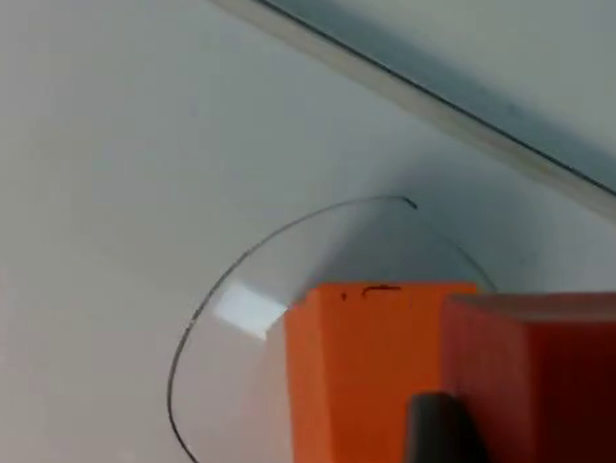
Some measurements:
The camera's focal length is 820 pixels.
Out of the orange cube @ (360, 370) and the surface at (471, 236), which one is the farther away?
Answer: surface at (471, 236)
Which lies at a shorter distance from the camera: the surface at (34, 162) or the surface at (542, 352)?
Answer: surface at (542, 352)
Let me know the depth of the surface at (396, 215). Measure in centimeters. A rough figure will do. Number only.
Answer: 30
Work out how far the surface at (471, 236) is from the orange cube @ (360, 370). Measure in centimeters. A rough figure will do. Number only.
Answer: 10
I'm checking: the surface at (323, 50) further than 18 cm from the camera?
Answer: Yes
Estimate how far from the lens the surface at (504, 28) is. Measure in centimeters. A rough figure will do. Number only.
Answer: 33
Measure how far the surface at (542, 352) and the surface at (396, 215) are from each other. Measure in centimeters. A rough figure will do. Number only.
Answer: 20
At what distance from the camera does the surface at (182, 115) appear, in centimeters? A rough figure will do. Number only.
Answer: 29
